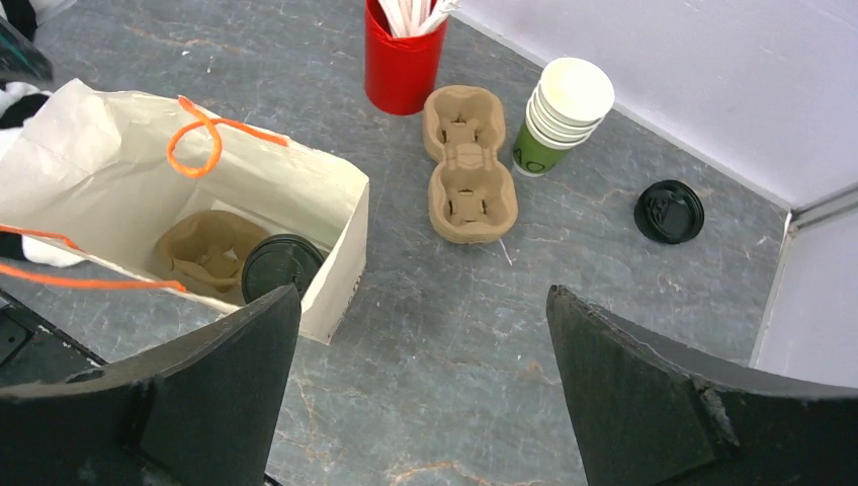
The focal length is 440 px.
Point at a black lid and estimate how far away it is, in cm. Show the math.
Location: (669, 208)
Edges: (634, 212), (703, 212)
Span in the image = 703 − 634 = 69 px
Real span ≈ 9.6 cm
Depth = focal length × real span ÷ span in the image = 440 × 9.6 ÷ 69 = 61.2 cm
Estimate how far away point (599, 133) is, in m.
0.69
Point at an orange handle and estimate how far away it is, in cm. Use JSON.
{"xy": [73, 282], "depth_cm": 50.9}
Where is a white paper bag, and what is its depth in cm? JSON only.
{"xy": [93, 189], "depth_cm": 34.6}
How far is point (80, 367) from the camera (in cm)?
48.6
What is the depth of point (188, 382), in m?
0.08
